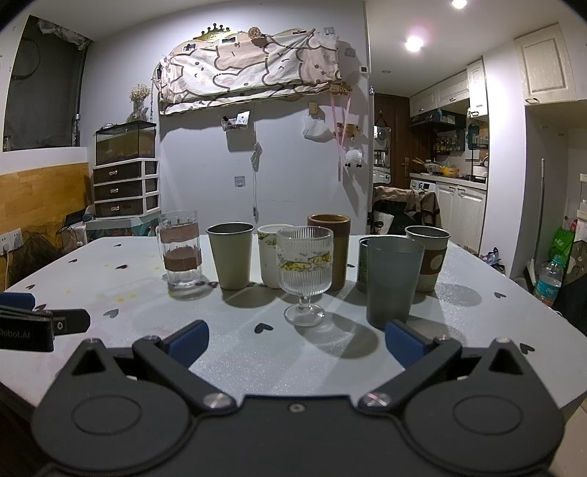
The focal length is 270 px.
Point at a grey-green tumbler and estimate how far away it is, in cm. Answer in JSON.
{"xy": [231, 255], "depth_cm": 42.2}
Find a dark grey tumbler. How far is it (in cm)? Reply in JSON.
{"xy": [393, 281], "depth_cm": 30.7}
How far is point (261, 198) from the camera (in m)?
1.332
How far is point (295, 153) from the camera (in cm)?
126.2
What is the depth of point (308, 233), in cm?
37.0
